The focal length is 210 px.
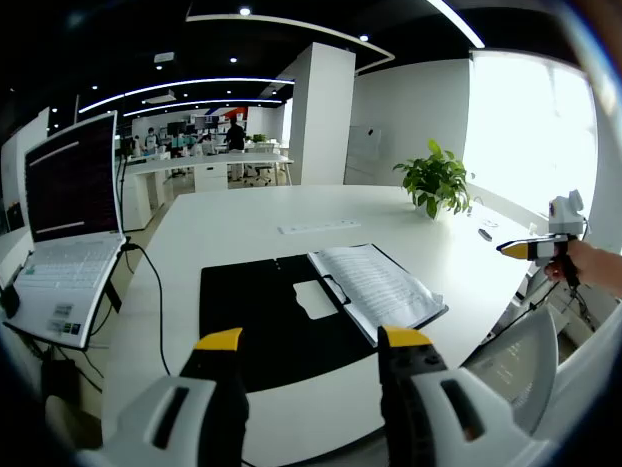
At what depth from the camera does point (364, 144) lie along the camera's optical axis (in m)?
3.32

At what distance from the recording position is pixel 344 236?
0.67 m

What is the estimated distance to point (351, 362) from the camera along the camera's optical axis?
27.7 centimetres

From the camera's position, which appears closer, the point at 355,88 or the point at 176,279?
the point at 176,279

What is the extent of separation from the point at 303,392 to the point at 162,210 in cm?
344.7

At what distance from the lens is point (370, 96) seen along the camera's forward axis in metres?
3.21

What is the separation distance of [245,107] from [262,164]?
360.6 cm

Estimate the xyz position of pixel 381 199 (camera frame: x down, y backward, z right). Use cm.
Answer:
(-19.2, -113.1, 39.7)

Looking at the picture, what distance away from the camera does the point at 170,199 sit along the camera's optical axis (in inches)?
127.48

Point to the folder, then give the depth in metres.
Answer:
(279,304), 0.386 metres

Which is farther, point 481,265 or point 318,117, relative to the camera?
point 318,117

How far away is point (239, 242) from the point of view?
0.59 metres

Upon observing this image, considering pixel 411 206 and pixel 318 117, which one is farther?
pixel 318 117

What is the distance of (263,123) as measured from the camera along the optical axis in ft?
20.65

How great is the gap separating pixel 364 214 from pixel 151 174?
3032 millimetres

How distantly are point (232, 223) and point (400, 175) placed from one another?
287.9 cm

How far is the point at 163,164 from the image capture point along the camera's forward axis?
7.047 feet

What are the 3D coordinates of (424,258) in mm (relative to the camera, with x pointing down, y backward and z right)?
(77, -578, 348)
